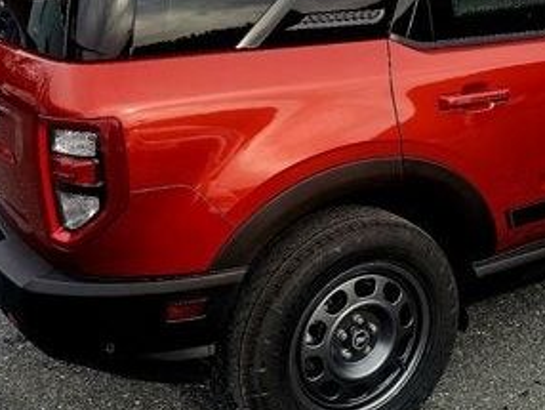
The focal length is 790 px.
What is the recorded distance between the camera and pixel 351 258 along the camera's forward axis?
90.6 inches

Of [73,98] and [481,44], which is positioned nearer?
[73,98]

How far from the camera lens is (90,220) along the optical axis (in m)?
2.15

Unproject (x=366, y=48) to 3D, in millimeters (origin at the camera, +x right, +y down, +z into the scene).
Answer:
(276, -461, 2290)

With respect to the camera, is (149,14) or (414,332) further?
(414,332)

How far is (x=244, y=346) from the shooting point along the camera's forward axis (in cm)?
229

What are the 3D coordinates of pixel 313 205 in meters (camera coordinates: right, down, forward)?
(0.12, 0.00, 2.25)

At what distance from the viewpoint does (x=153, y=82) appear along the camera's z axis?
2.07 meters

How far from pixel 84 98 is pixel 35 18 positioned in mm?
458

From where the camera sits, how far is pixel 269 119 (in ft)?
7.04

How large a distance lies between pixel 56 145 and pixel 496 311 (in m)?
1.93

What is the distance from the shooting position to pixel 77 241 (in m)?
2.17

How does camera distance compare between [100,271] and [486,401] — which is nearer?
[100,271]

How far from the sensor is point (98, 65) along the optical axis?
2.09 meters

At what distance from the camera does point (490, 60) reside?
2421 millimetres

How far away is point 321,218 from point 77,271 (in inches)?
26.3

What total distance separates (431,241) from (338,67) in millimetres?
624

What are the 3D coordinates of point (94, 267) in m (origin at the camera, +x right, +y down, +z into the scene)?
(-0.45, 0.16, 2.19)

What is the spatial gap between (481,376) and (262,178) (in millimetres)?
1226

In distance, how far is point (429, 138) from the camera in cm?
234

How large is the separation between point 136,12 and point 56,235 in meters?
0.62
